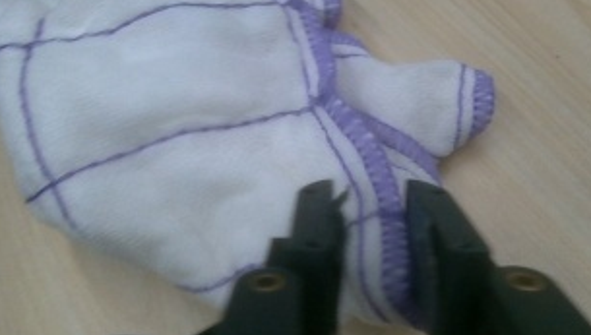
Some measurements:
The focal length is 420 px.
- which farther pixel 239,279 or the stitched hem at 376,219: The stitched hem at 376,219
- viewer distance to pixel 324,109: 11.5 centimetres
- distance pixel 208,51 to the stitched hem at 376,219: 7.5 centimetres
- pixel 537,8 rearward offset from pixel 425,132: 3.6 centimetres
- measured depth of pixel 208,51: 13.1 centimetres
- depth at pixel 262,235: 10.3 centimetres
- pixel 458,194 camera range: 13.5 centimetres
